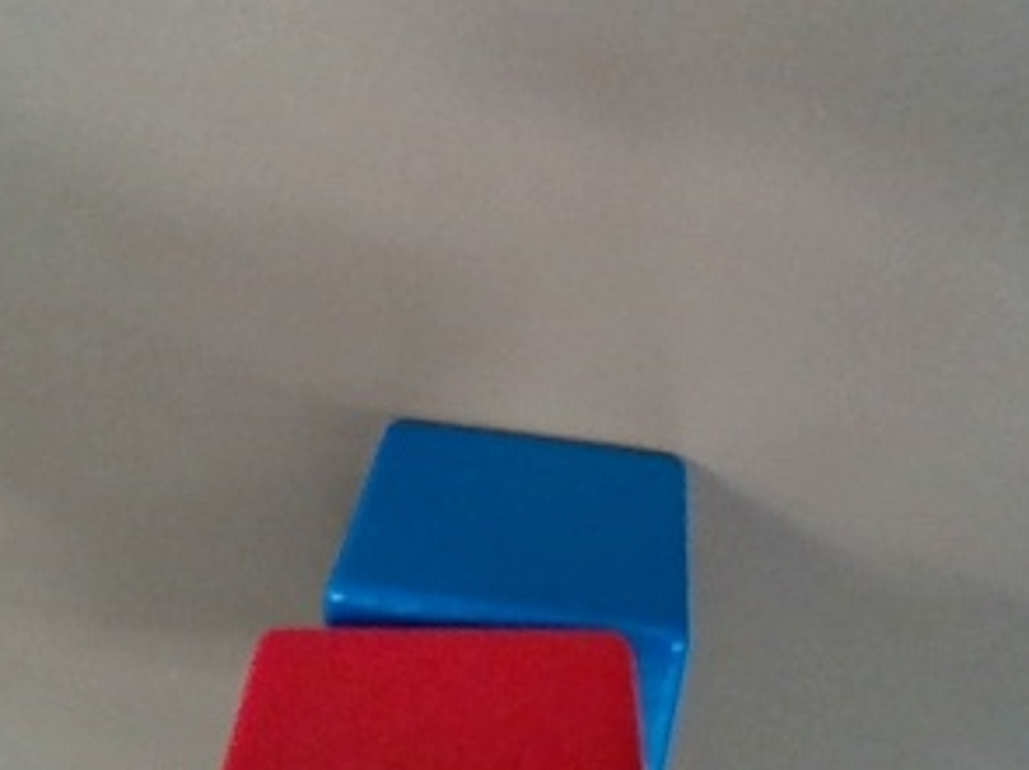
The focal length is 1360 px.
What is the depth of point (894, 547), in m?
0.22
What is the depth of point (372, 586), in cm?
18.5
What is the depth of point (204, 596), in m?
0.24
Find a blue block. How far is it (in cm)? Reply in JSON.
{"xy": [484, 526], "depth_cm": 20.0}
